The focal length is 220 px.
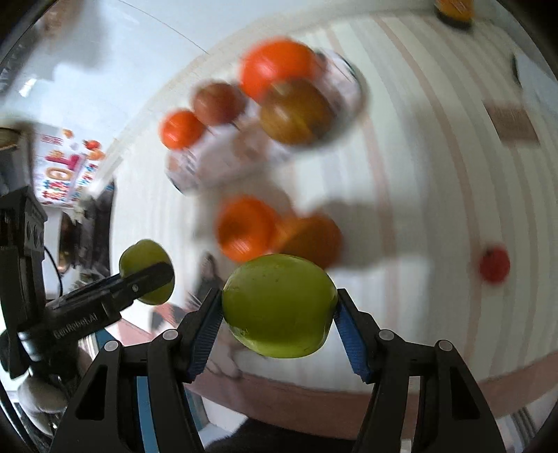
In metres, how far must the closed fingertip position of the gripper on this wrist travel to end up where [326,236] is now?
0.053

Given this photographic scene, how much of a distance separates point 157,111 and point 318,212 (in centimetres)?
43.1

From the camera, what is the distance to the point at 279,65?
0.488 ft

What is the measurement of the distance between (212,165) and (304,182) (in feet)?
0.424

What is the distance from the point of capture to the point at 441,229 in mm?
139

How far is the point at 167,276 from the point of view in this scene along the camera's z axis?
159 mm

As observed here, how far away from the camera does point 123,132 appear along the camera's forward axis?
41.1 cm

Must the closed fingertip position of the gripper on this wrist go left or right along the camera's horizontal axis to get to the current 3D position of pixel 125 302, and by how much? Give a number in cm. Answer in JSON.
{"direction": "left", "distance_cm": 10.9}

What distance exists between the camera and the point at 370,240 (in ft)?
0.558

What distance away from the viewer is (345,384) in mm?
165

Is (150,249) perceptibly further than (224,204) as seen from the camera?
No

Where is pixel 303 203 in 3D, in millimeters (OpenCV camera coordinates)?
(25, -32, 202)

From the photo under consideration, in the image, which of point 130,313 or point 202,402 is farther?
point 202,402

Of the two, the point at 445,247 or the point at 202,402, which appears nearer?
the point at 445,247

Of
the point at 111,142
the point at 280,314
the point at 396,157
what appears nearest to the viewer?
the point at 280,314

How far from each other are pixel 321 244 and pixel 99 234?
67.5 centimetres

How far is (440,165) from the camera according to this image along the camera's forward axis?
14.1cm

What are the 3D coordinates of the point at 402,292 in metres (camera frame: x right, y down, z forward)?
(0.103, 0.045, 0.152)

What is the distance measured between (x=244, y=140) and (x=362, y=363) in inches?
9.66

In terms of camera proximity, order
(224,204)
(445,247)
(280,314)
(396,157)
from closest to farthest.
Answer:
(280,314) → (445,247) → (396,157) → (224,204)

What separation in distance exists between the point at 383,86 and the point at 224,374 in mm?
389

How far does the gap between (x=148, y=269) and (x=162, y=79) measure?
37.9cm

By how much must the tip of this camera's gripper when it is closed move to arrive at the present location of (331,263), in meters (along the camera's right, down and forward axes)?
(0.037, -0.018, 0.021)

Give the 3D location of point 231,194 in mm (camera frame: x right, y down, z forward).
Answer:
(-54, -50, 249)

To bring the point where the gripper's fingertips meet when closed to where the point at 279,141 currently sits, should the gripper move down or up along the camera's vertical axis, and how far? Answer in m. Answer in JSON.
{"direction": "up", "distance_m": 0.117}

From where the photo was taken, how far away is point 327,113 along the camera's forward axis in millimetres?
149

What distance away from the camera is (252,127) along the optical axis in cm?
23.3
